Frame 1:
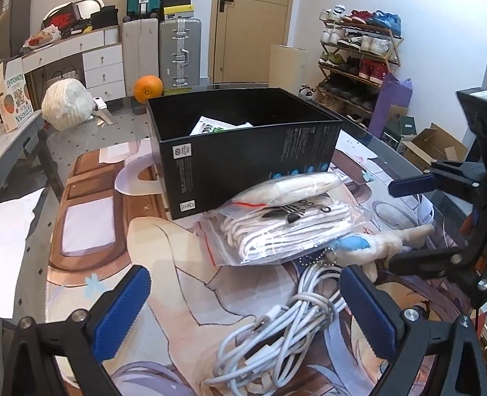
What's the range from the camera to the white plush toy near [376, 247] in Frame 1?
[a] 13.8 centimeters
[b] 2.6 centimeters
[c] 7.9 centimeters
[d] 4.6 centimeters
[a] 13.8 centimeters
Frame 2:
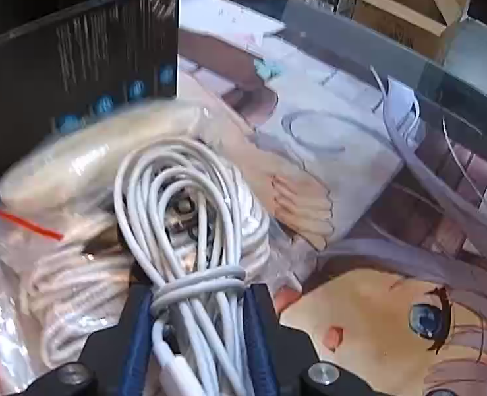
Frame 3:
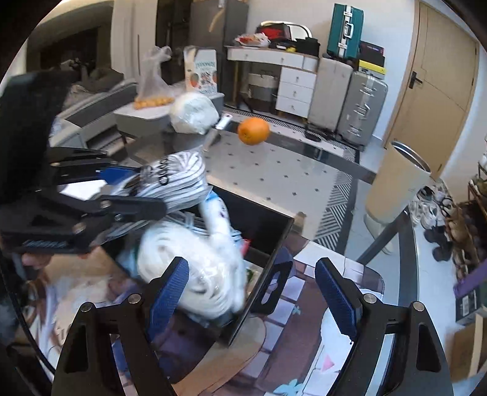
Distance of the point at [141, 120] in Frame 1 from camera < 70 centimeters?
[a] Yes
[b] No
[a] Yes
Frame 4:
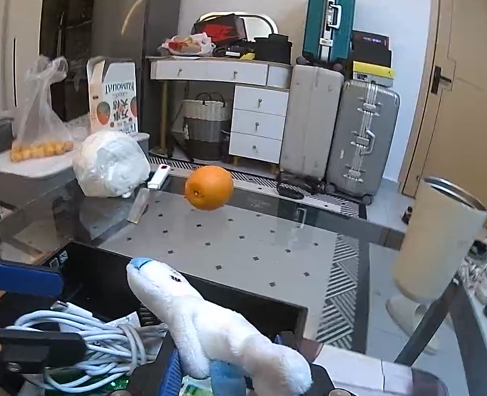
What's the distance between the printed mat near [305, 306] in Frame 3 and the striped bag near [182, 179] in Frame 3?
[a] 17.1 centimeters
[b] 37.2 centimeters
[a] 17.1 centimeters
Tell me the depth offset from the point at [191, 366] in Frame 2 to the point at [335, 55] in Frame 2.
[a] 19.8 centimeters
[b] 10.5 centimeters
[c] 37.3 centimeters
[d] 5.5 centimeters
[a] 19.8 centimeters
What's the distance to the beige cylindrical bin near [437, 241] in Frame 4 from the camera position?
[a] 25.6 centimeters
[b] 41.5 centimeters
[a] 25.6 centimeters
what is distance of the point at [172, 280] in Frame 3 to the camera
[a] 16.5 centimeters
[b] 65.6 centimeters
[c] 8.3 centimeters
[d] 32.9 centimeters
[c] 8.3 centimeters
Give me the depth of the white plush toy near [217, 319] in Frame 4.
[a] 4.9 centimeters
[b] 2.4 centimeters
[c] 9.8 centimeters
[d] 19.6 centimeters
[c] 9.8 centimeters
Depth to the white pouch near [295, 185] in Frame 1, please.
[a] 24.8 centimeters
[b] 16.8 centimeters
[b] 16.8 centimeters
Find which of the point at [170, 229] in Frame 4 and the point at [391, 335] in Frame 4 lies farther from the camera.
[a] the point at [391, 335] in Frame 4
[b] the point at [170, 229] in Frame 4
[b] the point at [170, 229] in Frame 4
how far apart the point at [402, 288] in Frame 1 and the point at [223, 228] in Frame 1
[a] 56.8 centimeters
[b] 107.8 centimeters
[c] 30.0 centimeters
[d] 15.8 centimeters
[d] 15.8 centimeters
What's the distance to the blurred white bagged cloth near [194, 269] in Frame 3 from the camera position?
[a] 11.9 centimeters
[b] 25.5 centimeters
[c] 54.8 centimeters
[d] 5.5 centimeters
[a] 11.9 centimeters
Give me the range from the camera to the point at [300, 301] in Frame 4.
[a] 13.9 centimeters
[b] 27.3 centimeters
[b] 27.3 centimeters
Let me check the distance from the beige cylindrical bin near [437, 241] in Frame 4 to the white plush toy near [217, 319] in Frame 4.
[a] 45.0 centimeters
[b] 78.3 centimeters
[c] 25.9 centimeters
[c] 25.9 centimeters
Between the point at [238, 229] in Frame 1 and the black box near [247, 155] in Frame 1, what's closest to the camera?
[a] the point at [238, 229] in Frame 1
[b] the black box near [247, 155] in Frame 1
[a] the point at [238, 229] in Frame 1
